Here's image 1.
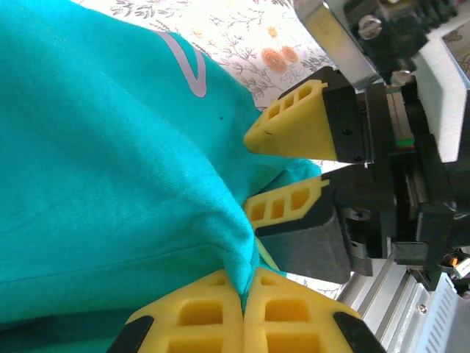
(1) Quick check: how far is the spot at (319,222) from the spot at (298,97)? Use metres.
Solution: 0.092 m
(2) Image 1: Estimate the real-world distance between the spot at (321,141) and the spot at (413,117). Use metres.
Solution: 0.065 m
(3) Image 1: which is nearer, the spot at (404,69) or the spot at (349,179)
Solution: the spot at (404,69)
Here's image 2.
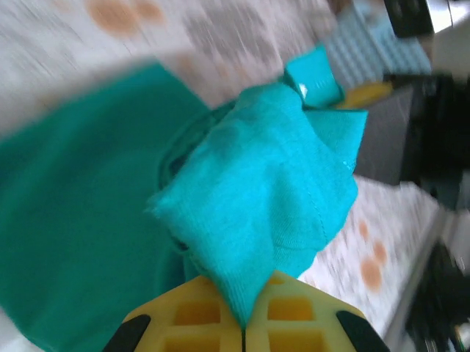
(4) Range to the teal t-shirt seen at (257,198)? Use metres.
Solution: 0.075 m
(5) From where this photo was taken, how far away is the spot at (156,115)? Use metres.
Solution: 0.253 m
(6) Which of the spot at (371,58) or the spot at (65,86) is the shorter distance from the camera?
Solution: the spot at (65,86)
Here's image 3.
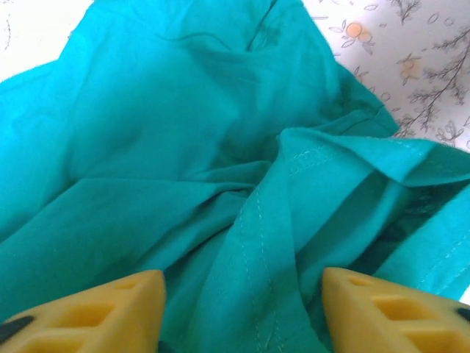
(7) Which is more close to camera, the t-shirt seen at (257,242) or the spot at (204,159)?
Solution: the t-shirt seen at (257,242)
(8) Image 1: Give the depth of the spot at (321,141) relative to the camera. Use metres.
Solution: 0.183 m
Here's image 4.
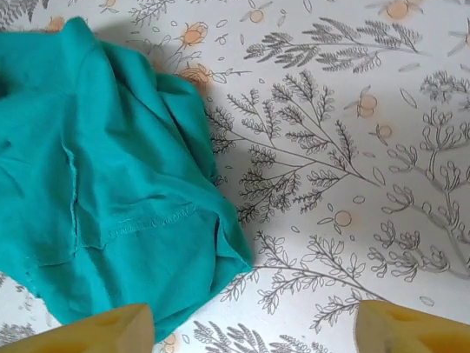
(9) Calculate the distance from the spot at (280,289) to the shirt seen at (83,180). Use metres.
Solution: 0.130 m
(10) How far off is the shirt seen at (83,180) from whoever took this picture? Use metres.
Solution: 0.199 m
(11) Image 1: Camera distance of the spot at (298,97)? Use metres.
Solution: 0.172 m
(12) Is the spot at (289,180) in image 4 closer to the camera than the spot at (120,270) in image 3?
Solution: no
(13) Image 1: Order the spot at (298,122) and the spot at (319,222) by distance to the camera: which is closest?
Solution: the spot at (319,222)
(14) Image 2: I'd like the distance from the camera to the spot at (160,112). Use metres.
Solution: 0.257 m
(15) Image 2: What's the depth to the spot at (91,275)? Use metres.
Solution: 0.179 m
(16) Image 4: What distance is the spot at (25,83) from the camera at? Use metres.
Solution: 0.246 m
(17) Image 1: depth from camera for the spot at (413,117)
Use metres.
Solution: 0.121 m
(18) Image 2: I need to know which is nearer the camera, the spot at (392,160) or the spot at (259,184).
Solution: the spot at (259,184)
